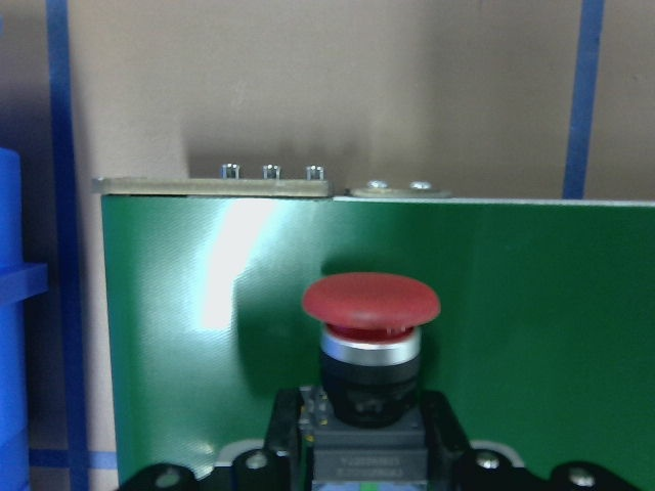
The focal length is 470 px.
the red button at (362, 306) len - 4cm
distance from camera to the red button at (362, 306) - 13cm
